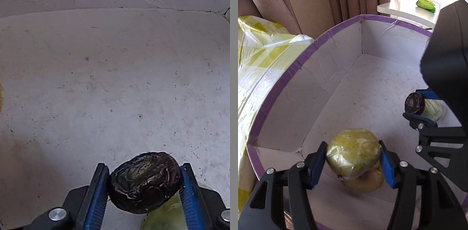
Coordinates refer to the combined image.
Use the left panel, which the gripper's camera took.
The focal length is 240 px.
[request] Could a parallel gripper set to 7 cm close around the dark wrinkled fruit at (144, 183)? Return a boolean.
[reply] True
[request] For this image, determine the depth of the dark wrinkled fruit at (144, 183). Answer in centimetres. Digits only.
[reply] 10.3
